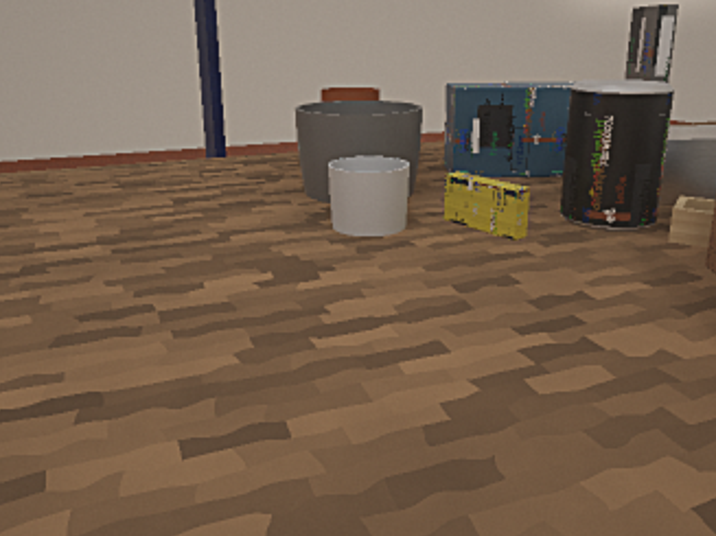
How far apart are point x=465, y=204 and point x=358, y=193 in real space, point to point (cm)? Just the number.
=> 8.9
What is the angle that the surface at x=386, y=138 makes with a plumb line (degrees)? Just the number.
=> 3
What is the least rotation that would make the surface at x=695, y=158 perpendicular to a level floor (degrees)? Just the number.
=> 0
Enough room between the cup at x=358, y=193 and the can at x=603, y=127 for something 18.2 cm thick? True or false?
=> false
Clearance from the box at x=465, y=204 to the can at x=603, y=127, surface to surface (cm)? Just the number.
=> 5.2
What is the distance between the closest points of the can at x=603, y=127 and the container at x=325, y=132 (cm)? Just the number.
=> 13.1
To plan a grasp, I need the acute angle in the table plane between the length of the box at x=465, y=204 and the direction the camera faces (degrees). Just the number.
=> 38
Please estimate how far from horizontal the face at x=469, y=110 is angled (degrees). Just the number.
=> 90
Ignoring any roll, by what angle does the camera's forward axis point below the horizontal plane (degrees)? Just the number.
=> 21
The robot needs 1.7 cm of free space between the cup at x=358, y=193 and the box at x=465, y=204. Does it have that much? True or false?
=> true
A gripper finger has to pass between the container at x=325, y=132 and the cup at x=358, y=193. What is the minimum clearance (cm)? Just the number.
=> 2.6
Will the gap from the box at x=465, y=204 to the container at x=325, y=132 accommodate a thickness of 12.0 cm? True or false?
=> false
